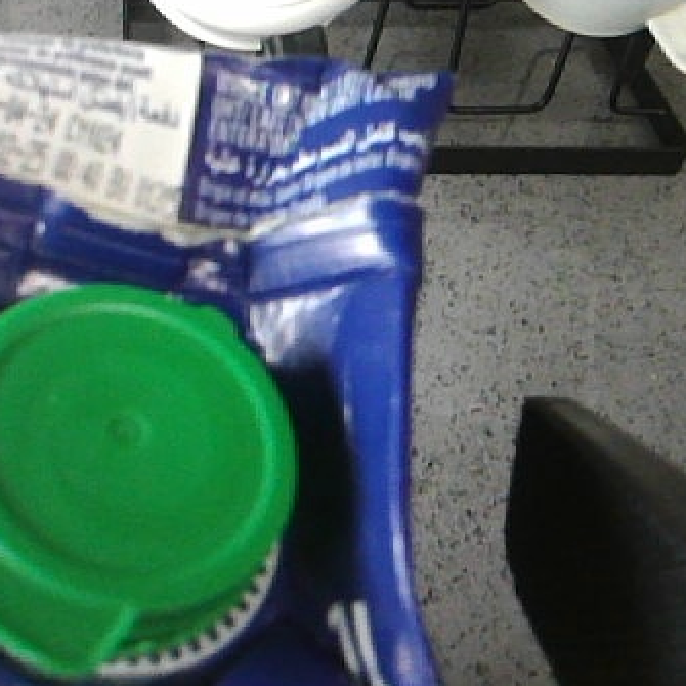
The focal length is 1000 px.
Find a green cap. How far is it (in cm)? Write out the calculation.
Position in the image: (109, 465)
Edges: (31, 670), (183, 301)
Size in pixels = sqrt((183 - 31)**2 + (670 - 301)**2) = 399 px
Real size ~ 3.4 cm
Distance = focal length * real size / size in pixels = 1000 * 3.4 / 399 = 8.5 cm
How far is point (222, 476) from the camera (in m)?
0.084
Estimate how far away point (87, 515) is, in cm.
7.9
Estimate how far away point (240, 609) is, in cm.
8.9
